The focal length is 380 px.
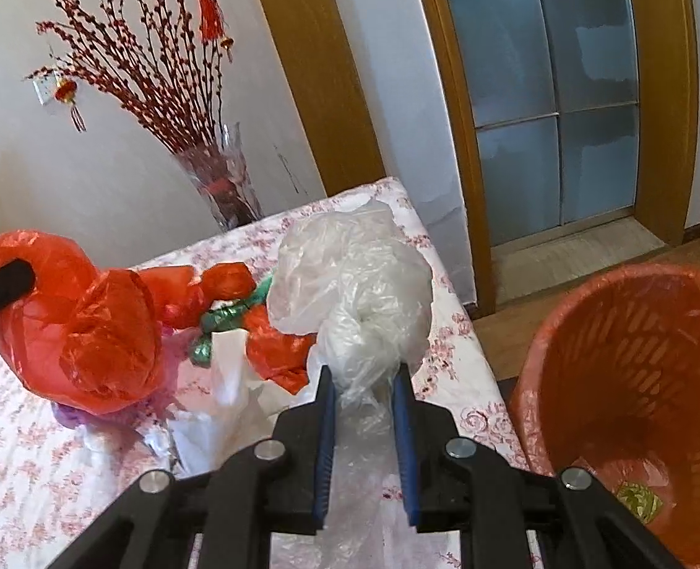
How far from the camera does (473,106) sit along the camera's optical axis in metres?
1.154

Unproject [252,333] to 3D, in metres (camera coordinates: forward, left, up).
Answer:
(0.285, 0.075, -0.037)

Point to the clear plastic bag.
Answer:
[354,288]

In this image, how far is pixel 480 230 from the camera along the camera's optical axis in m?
1.073

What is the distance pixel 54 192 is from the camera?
0.867 meters

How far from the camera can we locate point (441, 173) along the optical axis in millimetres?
974

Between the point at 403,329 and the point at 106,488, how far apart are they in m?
0.308

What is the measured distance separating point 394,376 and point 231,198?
604 mm

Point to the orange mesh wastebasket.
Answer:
(670,413)

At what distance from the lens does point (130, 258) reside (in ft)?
3.394

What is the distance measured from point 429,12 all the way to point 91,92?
87.6cm

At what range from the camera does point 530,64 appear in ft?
3.460

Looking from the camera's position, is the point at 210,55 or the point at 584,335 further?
the point at 210,55

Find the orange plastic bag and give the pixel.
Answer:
[82,338]

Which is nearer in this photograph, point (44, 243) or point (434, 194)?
point (44, 243)

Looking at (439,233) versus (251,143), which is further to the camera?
(439,233)

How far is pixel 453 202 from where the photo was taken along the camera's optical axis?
1.030m

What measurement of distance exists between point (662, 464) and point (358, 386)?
49.8 cm

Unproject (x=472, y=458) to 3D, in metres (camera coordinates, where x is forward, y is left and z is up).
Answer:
(0.073, -0.026, -0.038)

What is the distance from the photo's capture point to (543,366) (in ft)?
0.810
